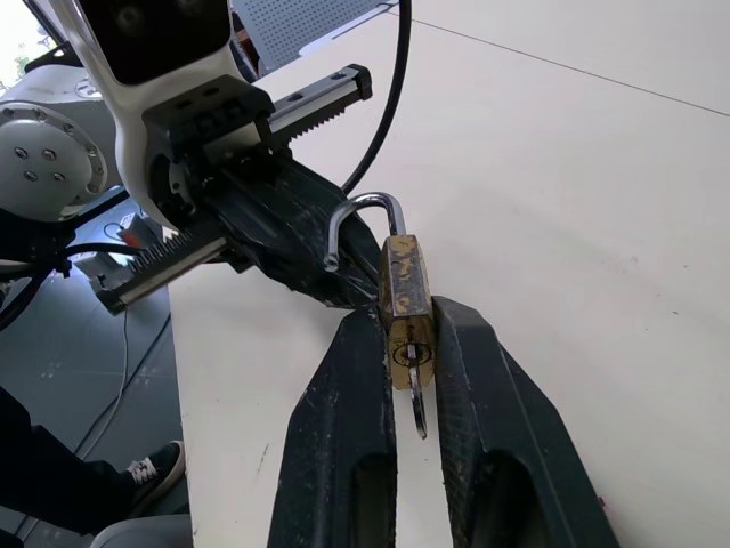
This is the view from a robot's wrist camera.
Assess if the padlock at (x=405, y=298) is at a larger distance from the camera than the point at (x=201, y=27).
no
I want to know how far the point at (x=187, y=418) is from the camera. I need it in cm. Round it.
25 cm
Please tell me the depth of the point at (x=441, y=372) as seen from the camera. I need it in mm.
81 mm
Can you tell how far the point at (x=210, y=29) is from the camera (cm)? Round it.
14 cm
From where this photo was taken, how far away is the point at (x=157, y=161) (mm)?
151 mm
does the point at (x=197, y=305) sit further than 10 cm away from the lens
yes
